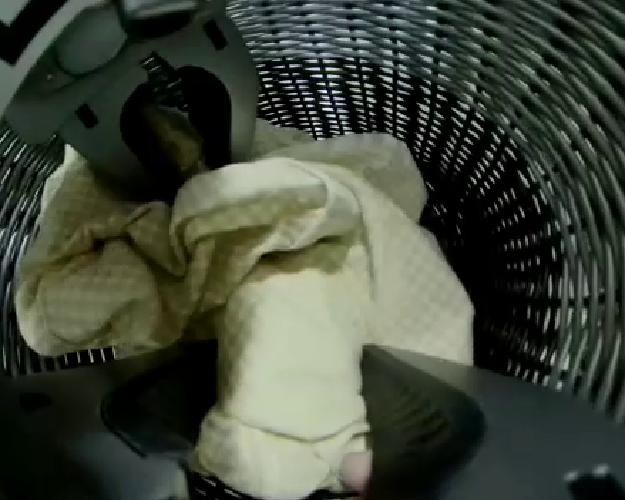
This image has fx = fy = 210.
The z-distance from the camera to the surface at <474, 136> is 12cm.
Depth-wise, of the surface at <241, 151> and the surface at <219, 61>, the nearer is the surface at <219, 61>.
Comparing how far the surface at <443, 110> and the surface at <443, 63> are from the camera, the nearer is the surface at <443, 63>.
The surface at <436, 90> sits 12cm from the camera.
